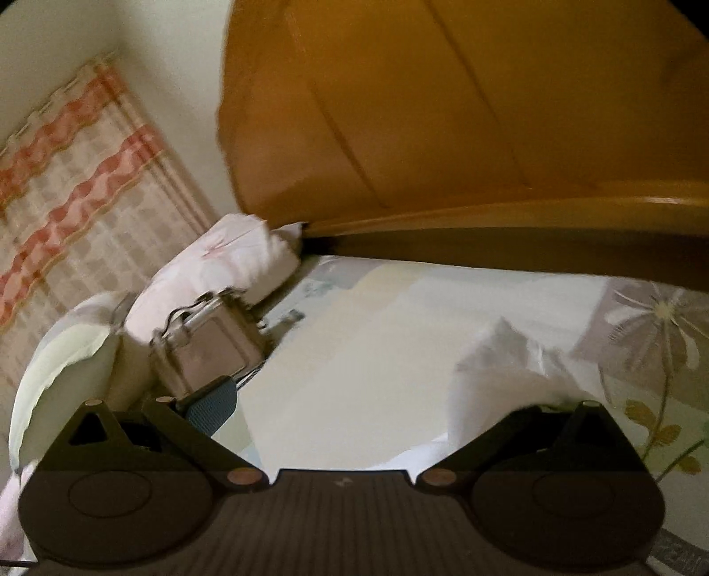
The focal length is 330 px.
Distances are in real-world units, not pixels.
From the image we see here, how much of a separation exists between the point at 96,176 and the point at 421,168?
2.42m

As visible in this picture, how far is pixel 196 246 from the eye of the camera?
71.5 centimetres

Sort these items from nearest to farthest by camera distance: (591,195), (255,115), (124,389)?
1. (591,195)
2. (124,389)
3. (255,115)

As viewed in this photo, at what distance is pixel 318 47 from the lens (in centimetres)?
34.2

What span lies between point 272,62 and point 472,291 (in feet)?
1.73

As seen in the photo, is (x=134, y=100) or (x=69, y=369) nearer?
(x=69, y=369)

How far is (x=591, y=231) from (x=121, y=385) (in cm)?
76.9

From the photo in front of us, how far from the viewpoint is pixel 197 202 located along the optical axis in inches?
80.85

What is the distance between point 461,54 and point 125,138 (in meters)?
2.47

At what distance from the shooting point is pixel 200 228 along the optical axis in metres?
2.09

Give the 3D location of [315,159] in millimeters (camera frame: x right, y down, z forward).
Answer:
(-50, -258, 550)

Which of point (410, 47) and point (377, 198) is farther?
point (377, 198)

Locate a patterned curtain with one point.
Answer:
(67, 186)

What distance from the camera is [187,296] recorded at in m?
0.62

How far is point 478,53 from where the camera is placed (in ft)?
0.62

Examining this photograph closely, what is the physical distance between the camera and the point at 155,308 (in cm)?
60.8

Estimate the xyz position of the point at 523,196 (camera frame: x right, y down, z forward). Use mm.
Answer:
(154, -92, 243)

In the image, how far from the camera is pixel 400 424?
232 millimetres
